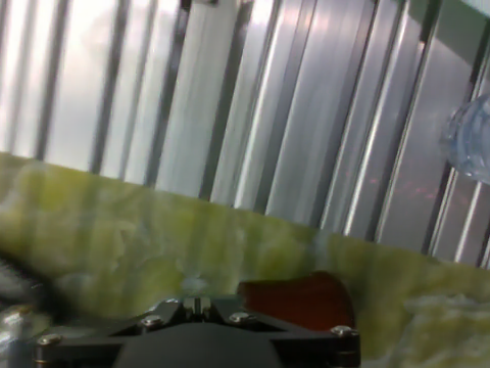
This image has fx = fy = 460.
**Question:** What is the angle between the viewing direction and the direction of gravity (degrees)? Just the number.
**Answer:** 8

